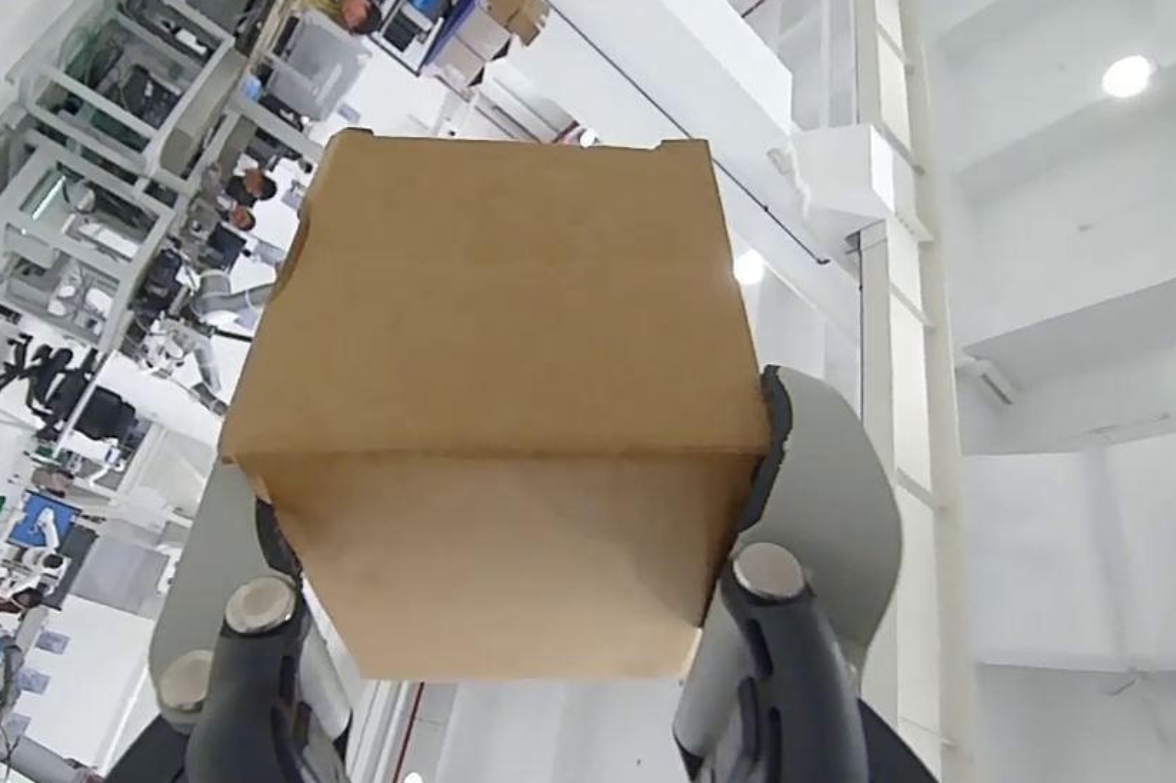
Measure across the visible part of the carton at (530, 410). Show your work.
Real size ≈ 7.9 cm
Opposite edges: (233, 403), (766, 416)
Size in the image = √((766 - 233)² + (416 - 403)²) = 533 px
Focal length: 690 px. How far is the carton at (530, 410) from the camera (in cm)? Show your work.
Depth = focal length · real size / size in the image = 690 · 7.9 / 533 = 10.2 cm
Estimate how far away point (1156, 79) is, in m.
3.829
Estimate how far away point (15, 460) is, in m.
6.092
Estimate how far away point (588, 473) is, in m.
0.103
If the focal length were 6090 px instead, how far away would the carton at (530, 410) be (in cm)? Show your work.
Depth = focal length · real size / size in the image = 6090 · 7.9 / 533 = 90.3 cm
